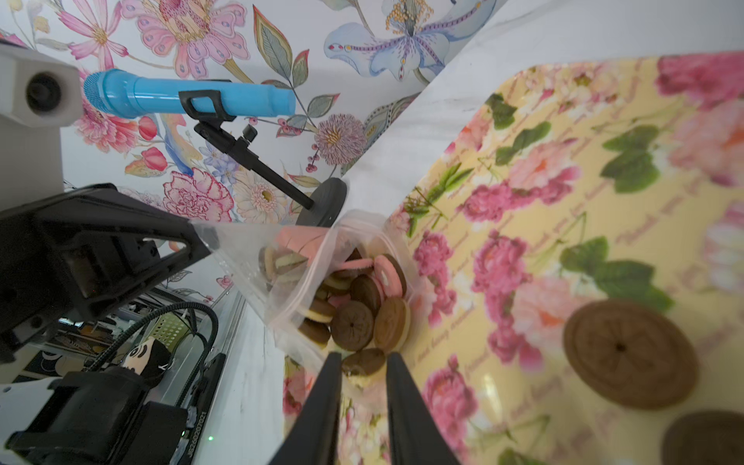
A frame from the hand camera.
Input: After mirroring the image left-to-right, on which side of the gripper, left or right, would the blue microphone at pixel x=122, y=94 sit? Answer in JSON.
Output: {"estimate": "right"}
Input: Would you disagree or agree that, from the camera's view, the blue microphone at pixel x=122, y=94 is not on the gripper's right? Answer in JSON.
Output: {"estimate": "agree"}
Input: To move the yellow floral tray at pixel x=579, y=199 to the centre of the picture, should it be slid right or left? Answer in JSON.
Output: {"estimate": "left"}
